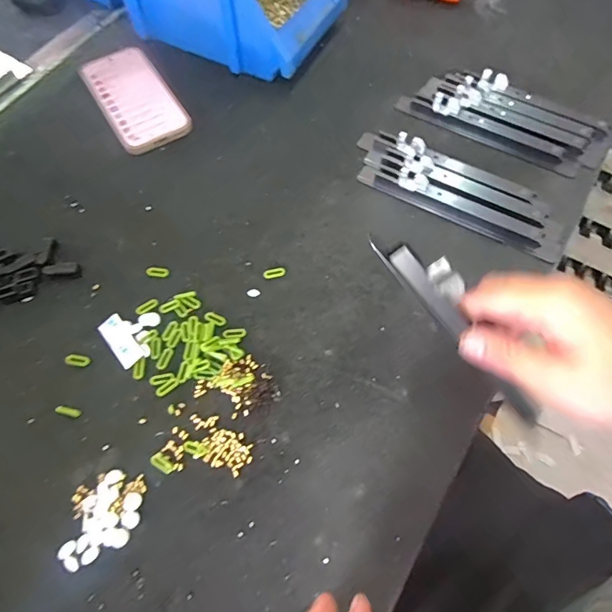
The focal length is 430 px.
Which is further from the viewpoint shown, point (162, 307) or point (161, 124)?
point (161, 124)

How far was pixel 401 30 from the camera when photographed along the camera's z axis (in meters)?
0.567

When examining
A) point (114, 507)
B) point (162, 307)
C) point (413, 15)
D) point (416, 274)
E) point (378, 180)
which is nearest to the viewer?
point (416, 274)

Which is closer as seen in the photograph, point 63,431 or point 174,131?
point 63,431

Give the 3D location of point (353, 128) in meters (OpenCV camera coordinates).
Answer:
(0.054, -0.202, 0.492)

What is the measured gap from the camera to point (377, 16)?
1.871 ft

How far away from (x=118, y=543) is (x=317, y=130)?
440 millimetres

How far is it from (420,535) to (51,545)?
270mm

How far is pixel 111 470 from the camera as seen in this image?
0.338 meters

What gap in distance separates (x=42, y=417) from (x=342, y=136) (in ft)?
1.329

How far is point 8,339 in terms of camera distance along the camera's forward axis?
1.255 ft

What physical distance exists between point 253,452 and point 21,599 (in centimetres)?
18.4

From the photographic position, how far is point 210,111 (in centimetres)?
50.1

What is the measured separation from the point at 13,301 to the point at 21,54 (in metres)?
0.355

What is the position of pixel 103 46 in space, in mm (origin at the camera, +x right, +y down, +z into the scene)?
(-256, -327, 546)

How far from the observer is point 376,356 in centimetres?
37.8

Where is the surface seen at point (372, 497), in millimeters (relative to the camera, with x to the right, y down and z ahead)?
(50, 146, 328)

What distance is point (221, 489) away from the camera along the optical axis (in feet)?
1.085

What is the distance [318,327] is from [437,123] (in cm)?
27.7

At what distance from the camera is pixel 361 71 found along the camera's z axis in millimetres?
537

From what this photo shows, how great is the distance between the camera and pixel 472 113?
47.7 centimetres

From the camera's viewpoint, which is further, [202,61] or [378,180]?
[202,61]

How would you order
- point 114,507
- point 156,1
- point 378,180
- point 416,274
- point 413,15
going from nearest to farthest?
point 416,274
point 114,507
point 378,180
point 156,1
point 413,15
